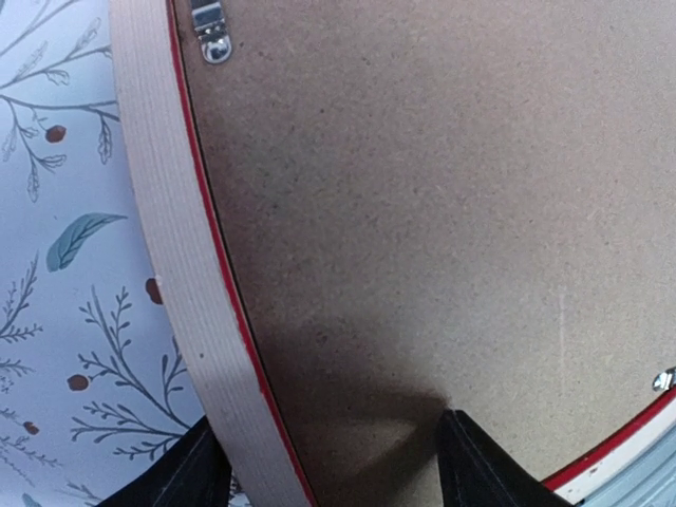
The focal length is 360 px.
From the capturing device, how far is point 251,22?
2.95 inches

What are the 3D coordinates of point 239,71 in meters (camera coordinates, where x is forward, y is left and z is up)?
(0.075, 0.022, 0.041)

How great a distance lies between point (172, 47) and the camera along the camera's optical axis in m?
0.069

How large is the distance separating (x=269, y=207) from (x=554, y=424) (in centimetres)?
10.8

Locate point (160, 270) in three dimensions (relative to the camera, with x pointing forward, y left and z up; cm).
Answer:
(7.3, 3.8, -0.5)

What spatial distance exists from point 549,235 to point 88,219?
12.9 centimetres

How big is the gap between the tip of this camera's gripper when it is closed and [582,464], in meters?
0.098

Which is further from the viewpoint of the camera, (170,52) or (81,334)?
(81,334)

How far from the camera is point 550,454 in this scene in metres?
0.095

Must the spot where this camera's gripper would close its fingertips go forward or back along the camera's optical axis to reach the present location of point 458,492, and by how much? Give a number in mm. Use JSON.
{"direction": "back", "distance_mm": 17}

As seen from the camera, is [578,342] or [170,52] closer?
[170,52]

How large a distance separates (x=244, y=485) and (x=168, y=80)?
10.2 cm

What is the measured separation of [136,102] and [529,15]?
111mm

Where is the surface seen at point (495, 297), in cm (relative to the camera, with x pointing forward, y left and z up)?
(8.5, -4.1, -1.2)

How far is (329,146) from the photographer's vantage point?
7.8 cm

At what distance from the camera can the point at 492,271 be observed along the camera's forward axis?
3.34 inches

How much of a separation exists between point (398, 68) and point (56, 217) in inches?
4.11

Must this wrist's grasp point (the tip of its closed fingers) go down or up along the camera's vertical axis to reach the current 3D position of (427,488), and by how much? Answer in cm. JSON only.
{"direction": "down", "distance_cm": 2.5}

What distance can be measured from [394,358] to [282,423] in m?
0.035

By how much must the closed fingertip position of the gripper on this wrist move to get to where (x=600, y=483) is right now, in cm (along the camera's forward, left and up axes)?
(2.7, -13.5, -6.8)

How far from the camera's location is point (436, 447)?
96 millimetres

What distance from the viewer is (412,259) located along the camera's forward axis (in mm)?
83

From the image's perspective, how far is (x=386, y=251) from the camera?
0.082 m

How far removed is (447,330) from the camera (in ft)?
0.280

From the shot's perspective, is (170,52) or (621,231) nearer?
(170,52)
